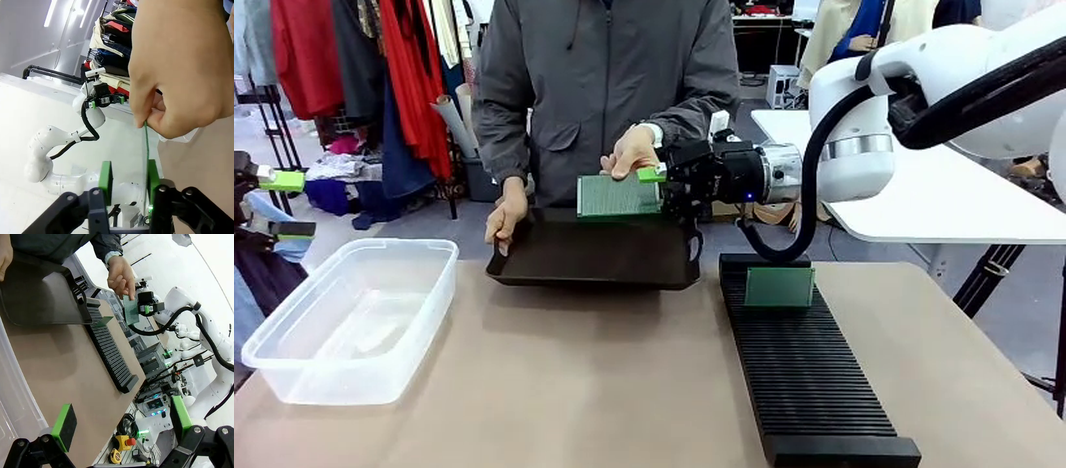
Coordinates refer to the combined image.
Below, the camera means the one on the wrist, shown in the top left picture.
**From where the camera sits, does the spot at pixel <91, 88> lie nearer than the spot at pixel <189, 146>? True or false?**
false

**From where the camera sits, does the spot at pixel <22, 219> lie nearer than the spot at pixel <127, 88>? True or false?**
false

**From where the camera sits, does the spot at pixel <102, 211> lie nearer than the spot at pixel <34, 185>? True or false?**
true

**What's the range from the camera to the spot at pixel <14, 104>, in meters? Use a full sentence.**
The photo places the spot at pixel <14, 104> at a depth of 1.82 m.

**Work out how far the spot at pixel <189, 146> is from the spot at pixel <22, 219>. In meters, please. Use a full sentence.**
The distance separating the spot at pixel <189, 146> and the spot at pixel <22, 219> is roughly 2.84 m.

**Between the spot at pixel <34, 185> and the spot at pixel <91, 88>, what's the distance, in meters? Use a full sentence.**
The spot at pixel <34, 185> and the spot at pixel <91, 88> sit about 2.50 m from each other.

**Report the point-to-point distance between the spot at pixel <14, 104> and the spot at pixel <127, 88>. In meters, please. Use a full sentence.**
The real-world distance between the spot at pixel <14, 104> and the spot at pixel <127, 88> is approximately 1.32 m.

